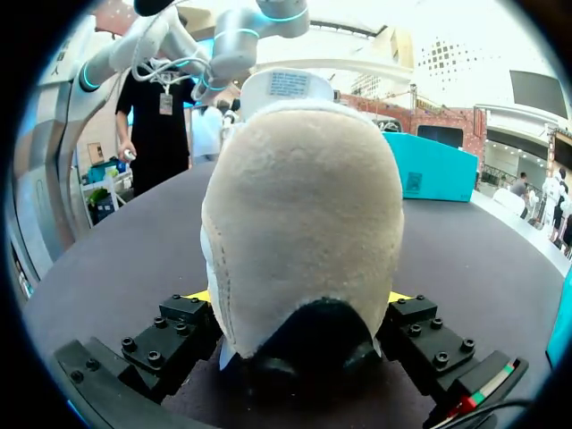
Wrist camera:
measured depth of the point at 326,66 (cm): 535
farther object (the point at 339,288 | the point at 376,97): point at 376,97
which farther the point at 360,72 vs the point at 138,256: point at 360,72
depth reading for the point at 186,318 (cm): 6
3D distance between the point at 339,288 and the point at 186,318 (cm): 6
